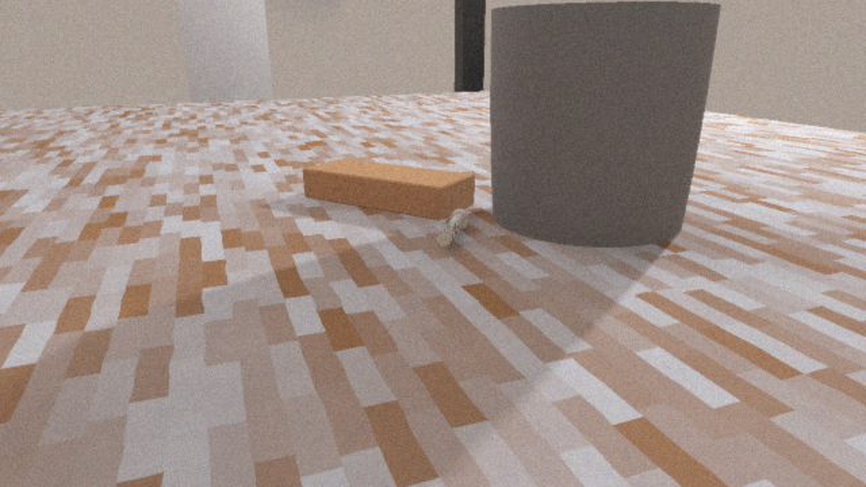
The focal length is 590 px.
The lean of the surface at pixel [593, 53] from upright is 1°.
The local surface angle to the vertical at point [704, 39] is 1°.
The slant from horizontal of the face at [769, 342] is 0°.
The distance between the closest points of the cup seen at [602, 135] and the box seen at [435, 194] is 0.013 m.
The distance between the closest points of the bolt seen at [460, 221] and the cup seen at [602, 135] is 0.015 m.
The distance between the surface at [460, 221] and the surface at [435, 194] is 0.027 m.
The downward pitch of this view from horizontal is 19°.
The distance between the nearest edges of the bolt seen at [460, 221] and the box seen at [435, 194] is 0.011 m.
